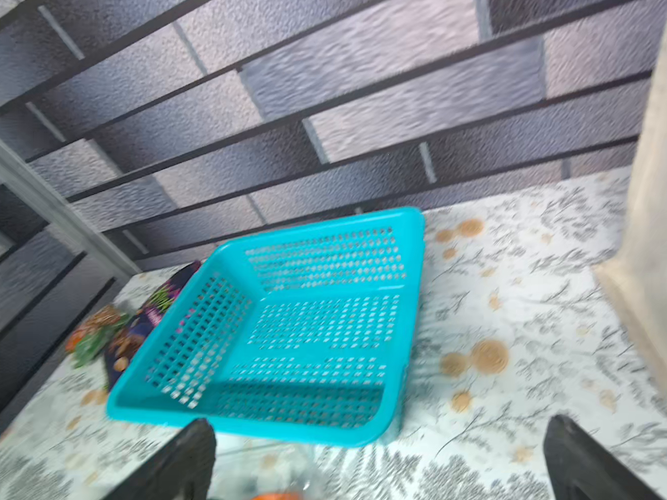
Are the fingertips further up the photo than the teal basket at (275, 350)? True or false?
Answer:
false
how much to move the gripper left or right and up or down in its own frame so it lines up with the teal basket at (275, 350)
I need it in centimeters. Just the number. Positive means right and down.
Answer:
(-14.6, 25.9)
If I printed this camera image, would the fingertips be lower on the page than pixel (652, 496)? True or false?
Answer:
false
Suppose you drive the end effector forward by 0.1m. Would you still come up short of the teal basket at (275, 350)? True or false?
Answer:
true
